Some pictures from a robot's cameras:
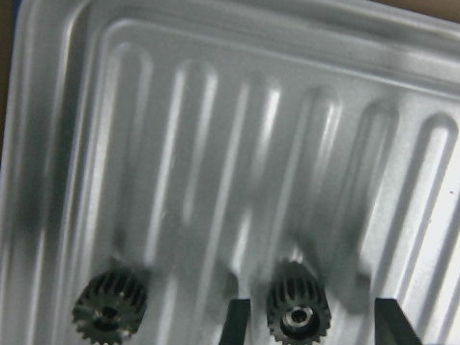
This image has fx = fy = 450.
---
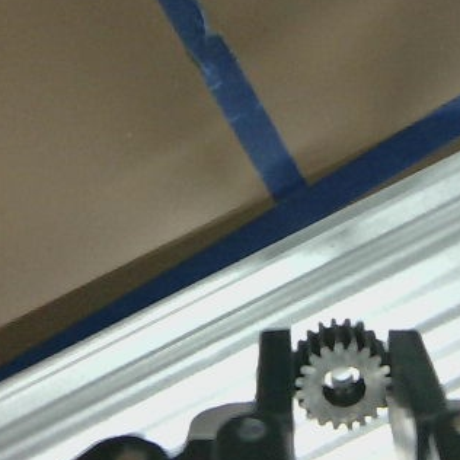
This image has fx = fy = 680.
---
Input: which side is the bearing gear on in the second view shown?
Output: right
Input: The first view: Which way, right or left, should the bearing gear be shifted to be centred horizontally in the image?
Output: right
